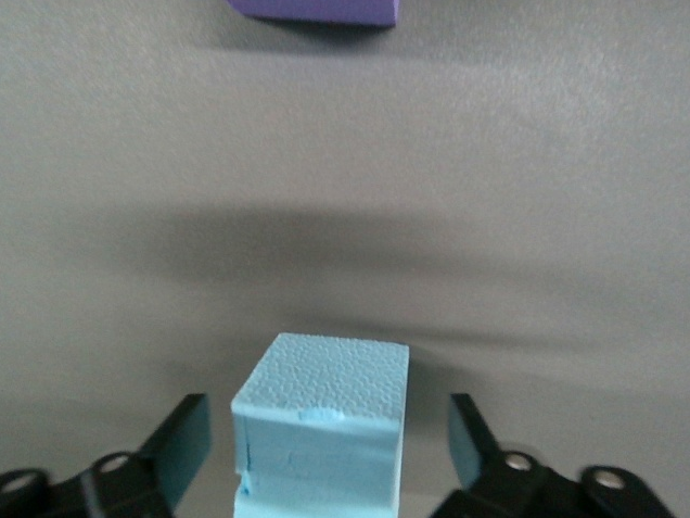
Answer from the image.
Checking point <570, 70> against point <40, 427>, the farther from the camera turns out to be point <40, 427>.
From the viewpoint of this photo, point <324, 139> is 6.6 in away.
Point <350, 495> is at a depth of 5.0 in.
